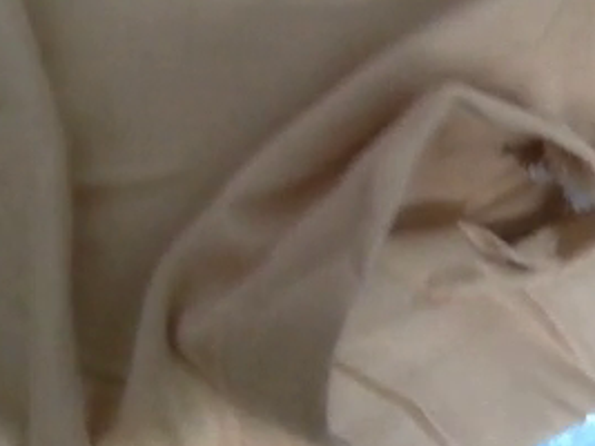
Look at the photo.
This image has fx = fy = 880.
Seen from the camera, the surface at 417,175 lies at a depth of 5.9 inches.
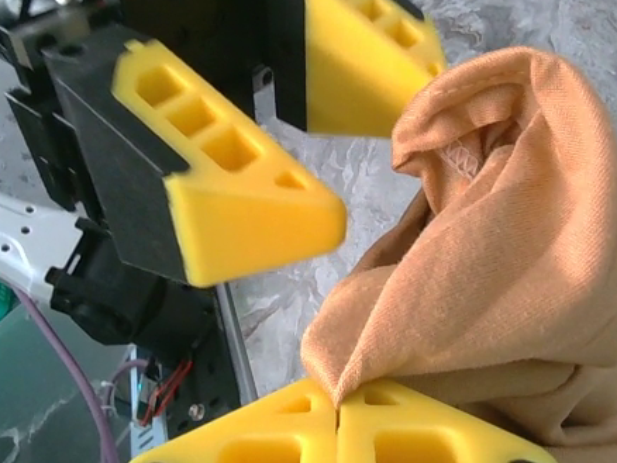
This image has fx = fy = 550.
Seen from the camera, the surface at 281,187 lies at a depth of 4.6 inches.
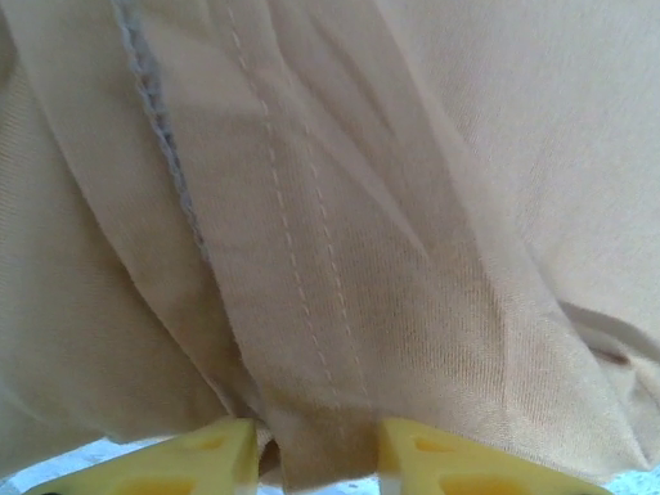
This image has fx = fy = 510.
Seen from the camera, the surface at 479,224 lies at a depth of 3.8 inches.
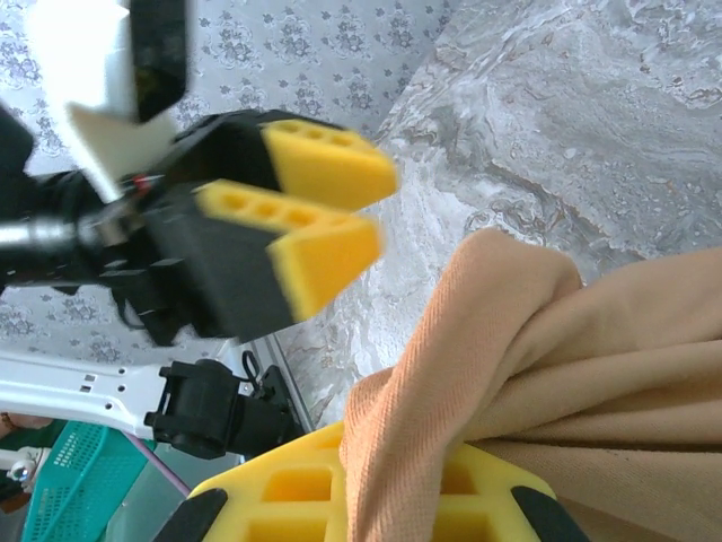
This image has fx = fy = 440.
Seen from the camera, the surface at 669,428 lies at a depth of 4.4 inches.
